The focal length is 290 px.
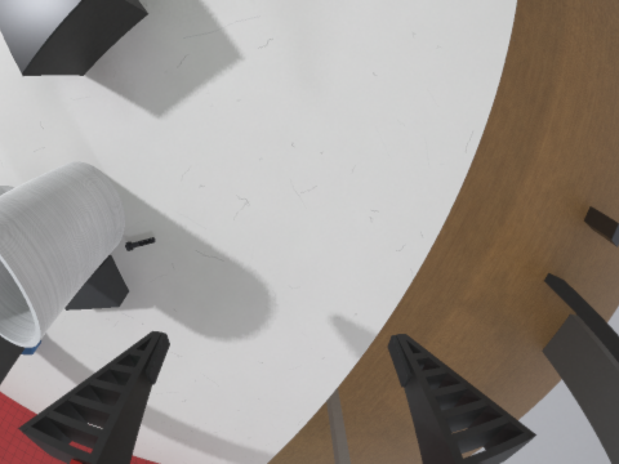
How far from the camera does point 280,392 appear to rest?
0.265 meters

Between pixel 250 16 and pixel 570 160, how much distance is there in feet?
5.686

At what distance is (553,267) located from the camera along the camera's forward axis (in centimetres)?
136.3

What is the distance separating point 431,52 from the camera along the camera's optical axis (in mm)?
141

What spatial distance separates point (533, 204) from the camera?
113.0 centimetres

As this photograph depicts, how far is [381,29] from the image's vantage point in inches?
5.24

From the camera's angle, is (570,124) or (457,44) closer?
(457,44)

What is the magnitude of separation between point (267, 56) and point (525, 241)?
1612 mm

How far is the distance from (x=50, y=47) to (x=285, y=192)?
0.508ft

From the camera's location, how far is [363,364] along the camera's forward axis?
1453 millimetres

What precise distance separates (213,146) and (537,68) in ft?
4.727

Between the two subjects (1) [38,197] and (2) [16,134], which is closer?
(1) [38,197]

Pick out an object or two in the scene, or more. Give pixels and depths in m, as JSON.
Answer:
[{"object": "block", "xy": [101, 289], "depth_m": 0.164}, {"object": "mug", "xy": [34, 246], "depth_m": 0.081}, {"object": "bolt", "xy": [138, 244], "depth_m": 0.169}]

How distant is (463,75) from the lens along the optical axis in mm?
148

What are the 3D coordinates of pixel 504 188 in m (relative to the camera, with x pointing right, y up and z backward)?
(0.884, 0.189, -1.072)

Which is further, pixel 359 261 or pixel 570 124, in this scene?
pixel 570 124

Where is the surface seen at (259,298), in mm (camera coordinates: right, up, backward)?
(-36, -49, -205)

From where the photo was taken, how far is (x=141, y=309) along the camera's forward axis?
20.0cm
